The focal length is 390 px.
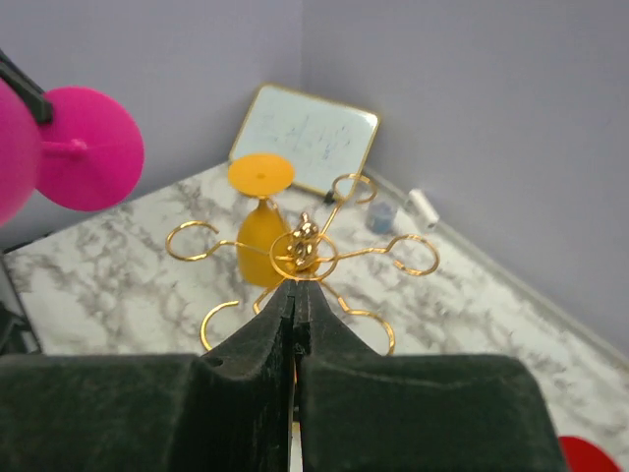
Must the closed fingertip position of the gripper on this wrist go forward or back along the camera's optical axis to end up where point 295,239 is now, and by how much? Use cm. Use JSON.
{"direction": "forward", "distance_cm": 20.9}

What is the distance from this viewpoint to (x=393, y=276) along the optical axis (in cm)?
73.2

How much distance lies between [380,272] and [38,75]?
664 millimetres

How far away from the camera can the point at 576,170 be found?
589 mm

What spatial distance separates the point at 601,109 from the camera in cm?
52.8

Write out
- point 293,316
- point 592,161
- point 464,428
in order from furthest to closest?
point 592,161
point 293,316
point 464,428

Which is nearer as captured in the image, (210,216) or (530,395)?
(530,395)

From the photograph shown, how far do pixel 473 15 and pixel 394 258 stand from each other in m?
0.43

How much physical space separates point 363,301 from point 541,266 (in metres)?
0.34

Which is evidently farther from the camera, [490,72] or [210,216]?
[210,216]

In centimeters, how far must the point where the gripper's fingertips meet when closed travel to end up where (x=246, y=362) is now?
7.7

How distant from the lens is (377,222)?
78.0 cm

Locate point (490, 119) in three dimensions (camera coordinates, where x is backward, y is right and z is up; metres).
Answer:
(-0.658, 0.299, 0.202)

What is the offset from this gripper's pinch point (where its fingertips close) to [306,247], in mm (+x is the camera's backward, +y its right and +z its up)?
(-207, -3, 9)

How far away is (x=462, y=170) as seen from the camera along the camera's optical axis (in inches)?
29.53

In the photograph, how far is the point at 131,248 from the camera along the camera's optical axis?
73.2 centimetres

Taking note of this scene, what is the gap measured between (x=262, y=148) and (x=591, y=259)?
66.9 centimetres

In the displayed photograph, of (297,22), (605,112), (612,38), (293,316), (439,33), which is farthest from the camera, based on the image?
(297,22)

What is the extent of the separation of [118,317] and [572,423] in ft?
2.39

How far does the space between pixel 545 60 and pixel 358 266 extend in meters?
0.44

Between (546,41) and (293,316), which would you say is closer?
(293,316)

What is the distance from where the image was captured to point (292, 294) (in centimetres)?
12.4

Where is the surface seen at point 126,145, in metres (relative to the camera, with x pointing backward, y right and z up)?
(-0.234, -0.116, 0.056)

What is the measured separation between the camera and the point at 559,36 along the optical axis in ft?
1.73

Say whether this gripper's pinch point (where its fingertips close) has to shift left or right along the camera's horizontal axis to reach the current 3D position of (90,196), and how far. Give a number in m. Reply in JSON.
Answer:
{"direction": "left", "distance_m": 0.133}

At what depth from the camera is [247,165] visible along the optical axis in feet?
1.45

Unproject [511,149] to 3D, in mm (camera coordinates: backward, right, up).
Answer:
(-654, 332, 149)
